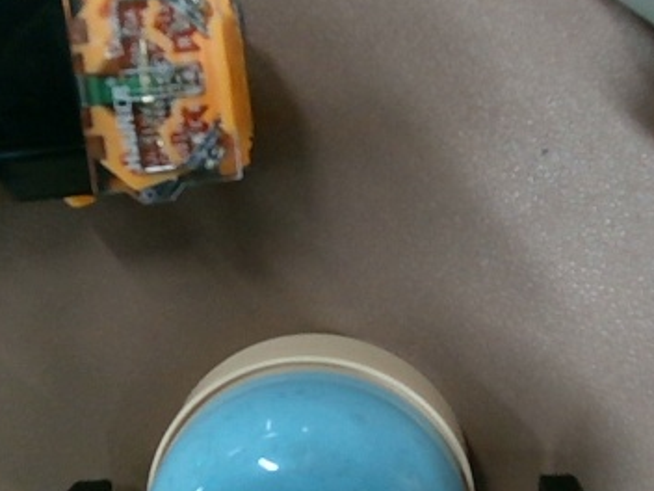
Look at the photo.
The camera sees the point at column 483, row 220 at a depth of 138 millimeters.
The camera is separated from the point at column 51, row 352 by 150 millimeters.
The point at column 396, row 376 lies at roughly 136 millimeters from the camera.
The estimated distance from the point at column 483, row 220 to the point at column 493, row 157 is 12 millimeters.
The point at column 595, row 62 lies at roughly 131 millimeters from the camera.
By my estimate, the point at column 550, row 142 is 134 millimeters from the camera.
Along the camera's viewing axis, the point at column 283, row 220 is 141 millimeters out.
Looking through the camera, the point at column 493, row 157 is about 136 millimeters away.
